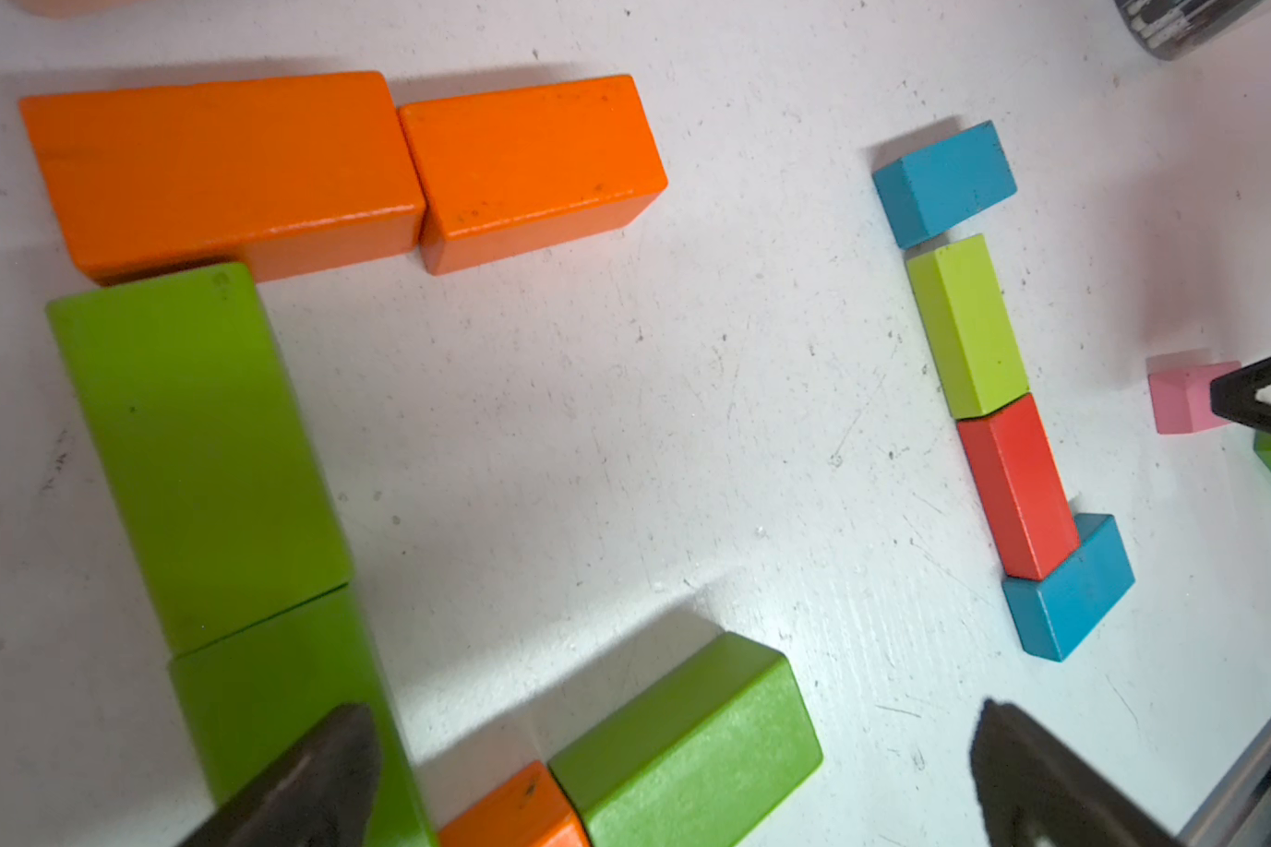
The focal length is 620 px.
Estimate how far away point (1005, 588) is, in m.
0.236
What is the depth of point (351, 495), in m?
0.141
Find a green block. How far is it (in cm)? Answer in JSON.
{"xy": [693, 762], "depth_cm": 14.2}
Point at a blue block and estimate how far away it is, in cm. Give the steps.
Position in the image: (945, 182)
Edge pixels: (929, 146), (961, 221)
Apparent span = sqrt((961 - 929)^2 + (221 - 146)^2) = 82 px
Actual span: about 2.8 cm
Distance from the camera = focal length * actual span / apparent span = 620 * 2.8 / 82 = 21.2 cm
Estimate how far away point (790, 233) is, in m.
0.208
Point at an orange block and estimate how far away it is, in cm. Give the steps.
Position in the image: (262, 174)
Edge pixels: (216, 83), (230, 259)
Apparent span = sqrt((230 - 216)^2 + (259 - 83)^2) = 177 px
Actual span: about 3.1 cm
Distance from the camera = focal length * actual span / apparent span = 620 * 3.1 / 177 = 10.9 cm
